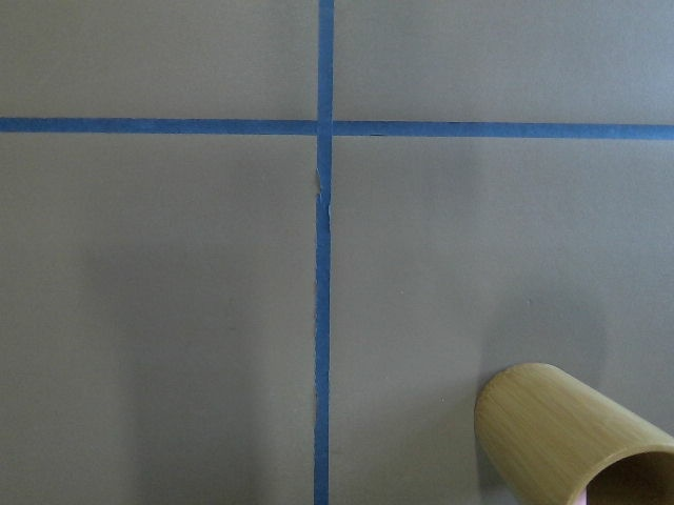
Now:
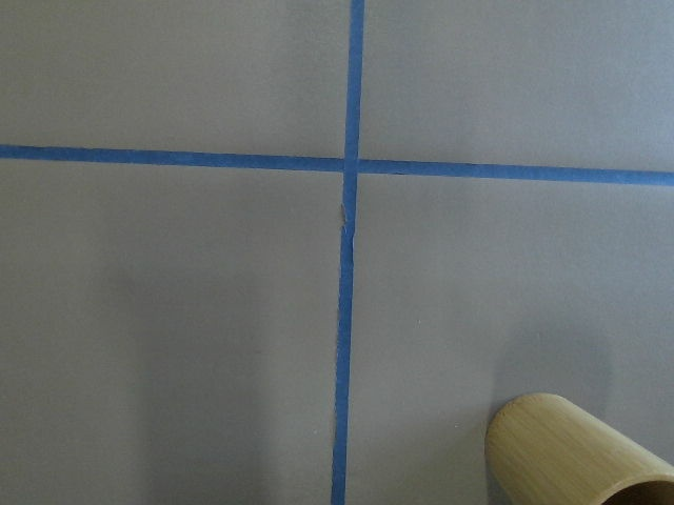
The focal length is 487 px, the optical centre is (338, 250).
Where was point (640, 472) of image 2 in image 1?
[635, 443]
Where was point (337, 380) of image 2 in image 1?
[317, 356]
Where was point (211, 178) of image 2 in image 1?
[175, 146]
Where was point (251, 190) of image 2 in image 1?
[218, 158]
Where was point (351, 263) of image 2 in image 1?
[328, 232]
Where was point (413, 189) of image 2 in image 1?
[392, 152]
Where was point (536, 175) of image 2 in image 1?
[524, 132]
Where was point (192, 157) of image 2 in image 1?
[154, 123]
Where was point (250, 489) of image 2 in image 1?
[229, 471]
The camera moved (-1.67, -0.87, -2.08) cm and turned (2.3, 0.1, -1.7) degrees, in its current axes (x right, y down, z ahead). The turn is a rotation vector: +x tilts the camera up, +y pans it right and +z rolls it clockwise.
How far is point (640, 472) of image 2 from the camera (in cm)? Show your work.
Match in image 1: (635, 443)
Lens distortion: small
Corrected for the turn = (635, 443) rotated by (-2.3, -0.1, 1.7) degrees = (633, 475)
Parallax in x = 633 - 640 = -7 px, too small to triangulate
Estimated depth: about 23.4 cm
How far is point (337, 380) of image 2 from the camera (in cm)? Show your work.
Match in image 1: (317, 356)
Lens distortion: small
Corrected for the turn = (317, 356) rotated by (-2.3, -0.1, 1.7) degrees = (312, 376)
Parallax in x = 312 - 337 = -25 px
Pixels from centre = 312 - 338 = -26 px
Depth = (focal length * move right - pixels from centre * move ahead) / parallax = (487 * (-1.67) - (-26) * (-2.08)) / (-25) = (-813.29 - 54.08) / (-25) = -867.37 / (-25) = 34.7 cm
